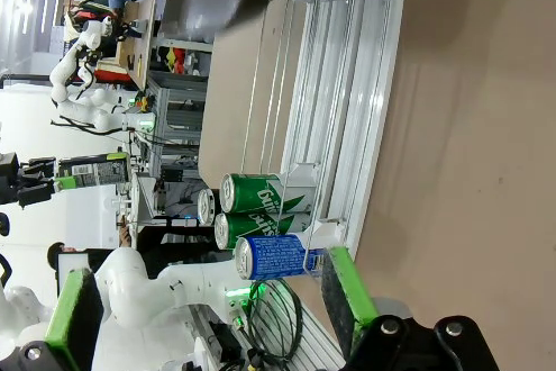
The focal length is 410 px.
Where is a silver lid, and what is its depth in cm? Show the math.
Pixel: (244, 254)
Opposite edges: (243, 237), (243, 278)
Size in the image = 278 - 237 = 41 px
Real size ≈ 5.1 cm
Depth = focal length * real size / size in the image = 410 * 5.1 / 41 = 51.0 cm
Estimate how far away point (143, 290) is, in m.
0.93
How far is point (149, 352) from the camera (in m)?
2.91
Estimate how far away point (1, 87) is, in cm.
391.6
